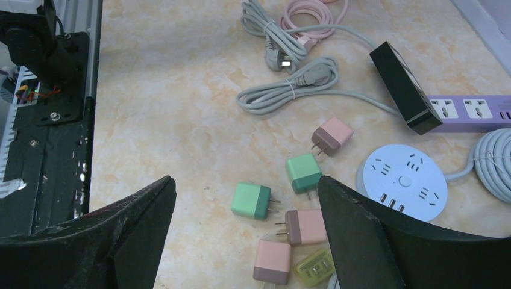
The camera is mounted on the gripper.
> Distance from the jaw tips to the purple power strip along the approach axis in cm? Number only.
19.9
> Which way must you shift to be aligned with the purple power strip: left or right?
right
